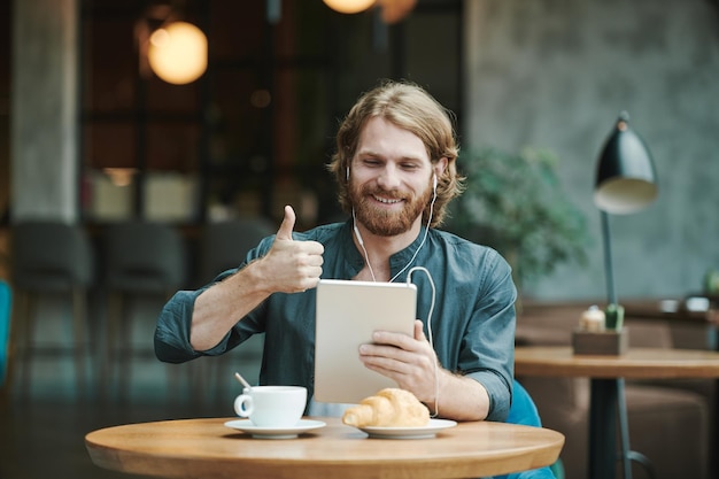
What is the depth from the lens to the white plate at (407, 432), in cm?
254.7
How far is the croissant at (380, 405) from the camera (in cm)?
256.2
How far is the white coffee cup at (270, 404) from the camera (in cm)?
260.5
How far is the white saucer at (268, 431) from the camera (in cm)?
258.4
